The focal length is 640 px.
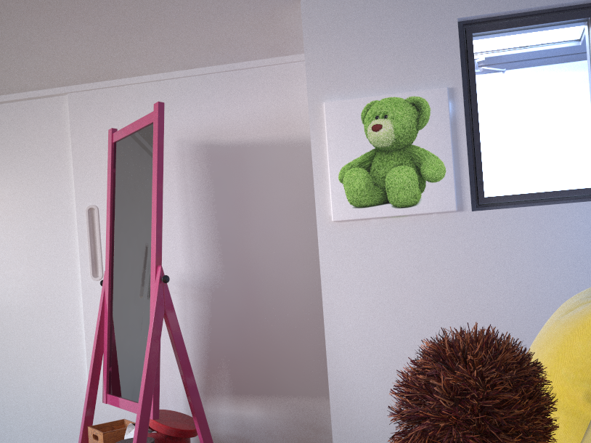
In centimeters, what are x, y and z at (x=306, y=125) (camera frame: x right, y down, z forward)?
(5, -41, 281)

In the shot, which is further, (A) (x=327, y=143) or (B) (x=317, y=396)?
(B) (x=317, y=396)

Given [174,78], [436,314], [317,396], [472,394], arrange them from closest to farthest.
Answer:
1. [472,394]
2. [436,314]
3. [317,396]
4. [174,78]

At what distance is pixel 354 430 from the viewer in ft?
7.64

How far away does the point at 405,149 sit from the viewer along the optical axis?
233 cm

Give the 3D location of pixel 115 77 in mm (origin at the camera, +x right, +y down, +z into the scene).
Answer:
(-816, -649, 2968)

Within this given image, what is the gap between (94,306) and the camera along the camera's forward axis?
9.73 ft

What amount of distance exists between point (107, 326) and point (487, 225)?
1551 mm

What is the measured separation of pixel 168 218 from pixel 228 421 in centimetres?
94

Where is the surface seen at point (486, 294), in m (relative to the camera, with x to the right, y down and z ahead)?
(0.68, 0.26, 2.26)

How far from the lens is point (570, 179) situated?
7.49ft

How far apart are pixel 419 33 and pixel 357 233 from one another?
29.7 inches

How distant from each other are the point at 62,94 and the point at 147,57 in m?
0.53

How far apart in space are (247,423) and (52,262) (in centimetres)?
119

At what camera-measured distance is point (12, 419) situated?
3047 mm

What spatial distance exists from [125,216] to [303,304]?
32.6 inches

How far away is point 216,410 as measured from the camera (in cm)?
282

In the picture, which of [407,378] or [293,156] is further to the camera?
[293,156]

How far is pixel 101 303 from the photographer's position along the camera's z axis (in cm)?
266

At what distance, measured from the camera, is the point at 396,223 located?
7.68ft

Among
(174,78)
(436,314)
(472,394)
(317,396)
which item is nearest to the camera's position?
(472,394)

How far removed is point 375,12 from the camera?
2.40 metres

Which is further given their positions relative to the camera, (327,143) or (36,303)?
(36,303)
